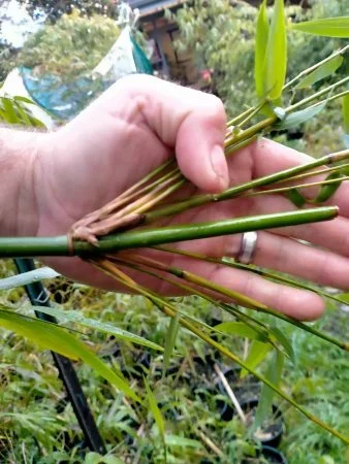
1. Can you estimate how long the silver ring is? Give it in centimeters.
2.2 centimetres
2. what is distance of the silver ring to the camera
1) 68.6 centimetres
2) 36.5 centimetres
1)
